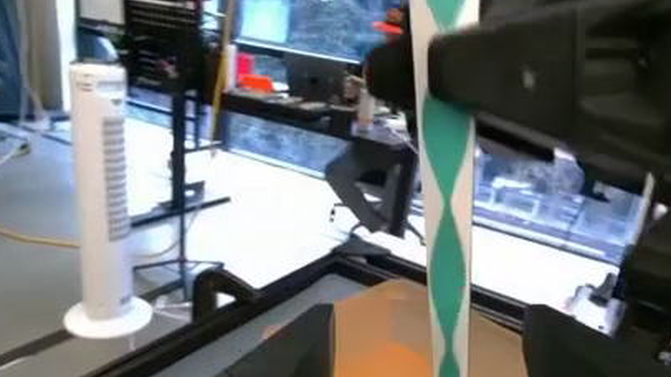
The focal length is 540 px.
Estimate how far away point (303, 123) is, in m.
2.106
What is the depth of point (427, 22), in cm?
10.8
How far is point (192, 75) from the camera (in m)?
2.267
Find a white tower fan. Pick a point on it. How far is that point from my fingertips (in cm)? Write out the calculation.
Where the fingertips would meet: pixel (428, 325), depth ≈ 11.0 cm
White tower fan: pixel (111, 314), depth ≈ 196.3 cm
Forward = object depth - fingertip depth = 196.3 - 11.0 = 185.3 cm
Right of the fingertips ≈ -99.5 cm
Down from the fingertips ≈ 28.7 cm
Distance = √(forward² + right² + down²) = √(185.3² + (-99.5)² + 28.7²) = 212.3 cm
